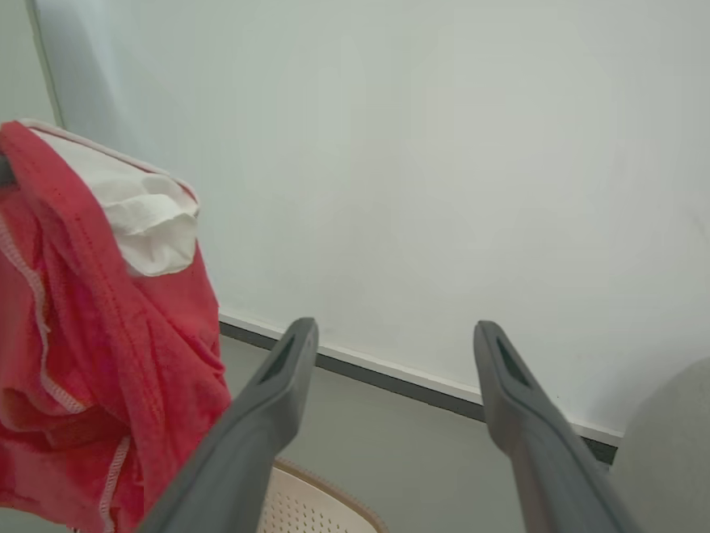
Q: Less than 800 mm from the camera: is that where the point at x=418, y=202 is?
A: yes
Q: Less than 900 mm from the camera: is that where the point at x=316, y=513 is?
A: yes
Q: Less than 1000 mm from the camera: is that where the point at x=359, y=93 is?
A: yes
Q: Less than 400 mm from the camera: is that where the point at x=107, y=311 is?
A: yes
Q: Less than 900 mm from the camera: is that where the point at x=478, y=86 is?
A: yes
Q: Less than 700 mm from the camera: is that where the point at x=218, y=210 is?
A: no
